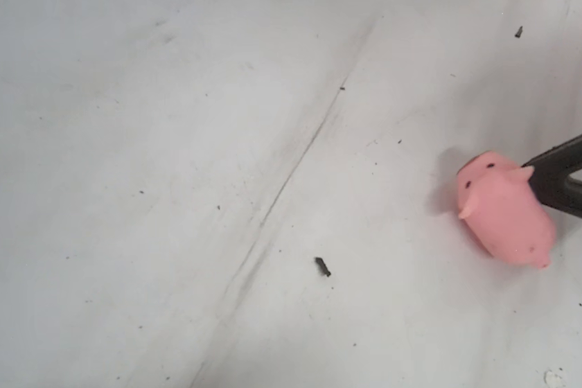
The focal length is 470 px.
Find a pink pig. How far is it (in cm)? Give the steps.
Pixel: (504, 210)
Edge pixels: (479, 155), (523, 265)
Size in the image = sqrt((523 - 479)^2 + (265 - 155)^2) = 118 px
Physical size: about 4.6 cm
Distance from the camera = focal length * physical size / size in the image = 470 * 4.6 / 118 = 18.3 cm
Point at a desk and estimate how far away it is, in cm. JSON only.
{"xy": [22, 179], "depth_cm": 14.1}
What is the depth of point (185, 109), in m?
0.17
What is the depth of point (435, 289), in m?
0.19
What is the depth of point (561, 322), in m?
0.20
